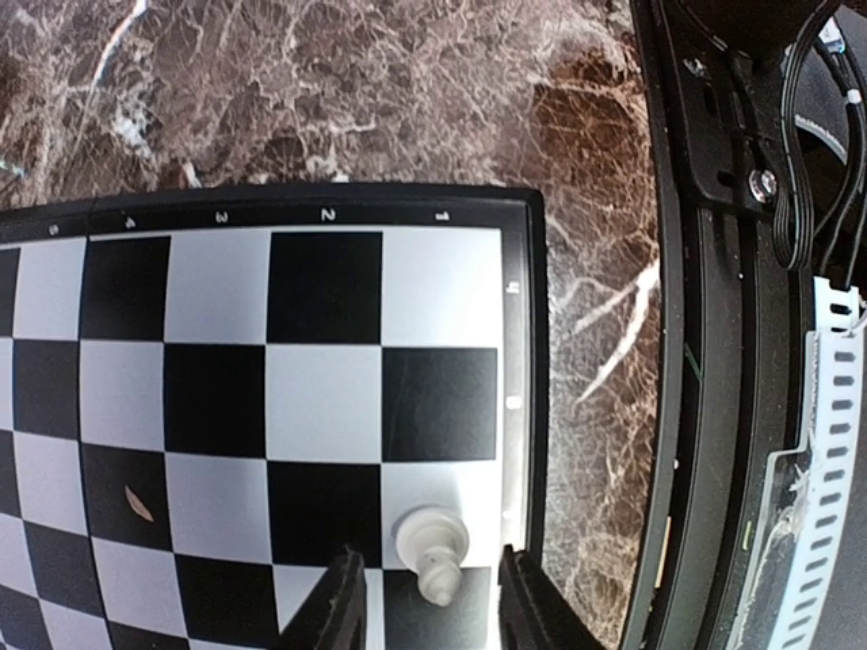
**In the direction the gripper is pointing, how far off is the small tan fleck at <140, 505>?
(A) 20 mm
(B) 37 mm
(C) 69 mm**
A

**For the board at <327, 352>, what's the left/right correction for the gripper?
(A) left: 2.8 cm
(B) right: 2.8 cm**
A

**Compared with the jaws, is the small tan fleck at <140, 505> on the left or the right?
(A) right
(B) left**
B

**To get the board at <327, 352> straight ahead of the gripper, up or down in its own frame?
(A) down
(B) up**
B

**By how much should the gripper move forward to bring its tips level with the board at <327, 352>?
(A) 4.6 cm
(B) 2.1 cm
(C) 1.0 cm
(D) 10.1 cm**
A

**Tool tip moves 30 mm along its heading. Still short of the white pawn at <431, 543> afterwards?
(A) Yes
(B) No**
B

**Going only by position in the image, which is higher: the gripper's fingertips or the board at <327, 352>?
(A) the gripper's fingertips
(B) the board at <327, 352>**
B

